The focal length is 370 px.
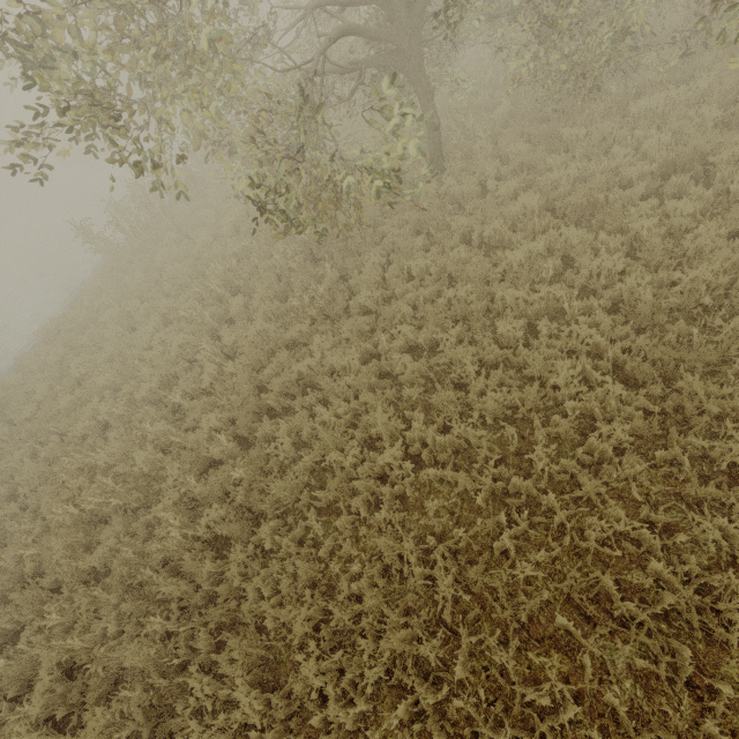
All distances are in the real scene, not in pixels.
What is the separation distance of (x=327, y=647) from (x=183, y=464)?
151 inches

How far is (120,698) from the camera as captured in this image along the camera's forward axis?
4633 mm

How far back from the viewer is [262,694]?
462cm

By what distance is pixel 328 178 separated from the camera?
20.4 feet

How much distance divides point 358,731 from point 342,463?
3.17m

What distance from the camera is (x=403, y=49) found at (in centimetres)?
766

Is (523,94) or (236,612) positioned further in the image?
(523,94)

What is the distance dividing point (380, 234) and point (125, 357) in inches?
306

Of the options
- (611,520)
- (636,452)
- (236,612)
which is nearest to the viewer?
(611,520)

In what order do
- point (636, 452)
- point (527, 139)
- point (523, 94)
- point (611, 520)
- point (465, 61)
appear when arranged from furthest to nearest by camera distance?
point (465, 61) > point (523, 94) > point (527, 139) > point (636, 452) > point (611, 520)

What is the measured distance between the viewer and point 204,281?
402 inches

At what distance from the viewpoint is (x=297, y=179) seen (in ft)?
18.9

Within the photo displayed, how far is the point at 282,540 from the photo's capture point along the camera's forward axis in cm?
561

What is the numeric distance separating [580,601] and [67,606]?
785 centimetres

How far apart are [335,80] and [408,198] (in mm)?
3857

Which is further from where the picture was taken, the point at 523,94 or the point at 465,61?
the point at 465,61

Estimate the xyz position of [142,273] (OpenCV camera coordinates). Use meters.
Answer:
(-8.13, -3.45, 13.23)

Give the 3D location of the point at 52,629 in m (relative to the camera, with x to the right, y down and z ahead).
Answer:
(-5.26, 4.32, 6.13)

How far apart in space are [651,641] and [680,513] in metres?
1.48

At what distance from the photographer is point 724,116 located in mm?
6816

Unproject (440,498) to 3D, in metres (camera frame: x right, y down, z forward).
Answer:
(1.01, 1.84, 5.28)

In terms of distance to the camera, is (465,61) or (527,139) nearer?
(527,139)

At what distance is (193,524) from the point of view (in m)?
6.09
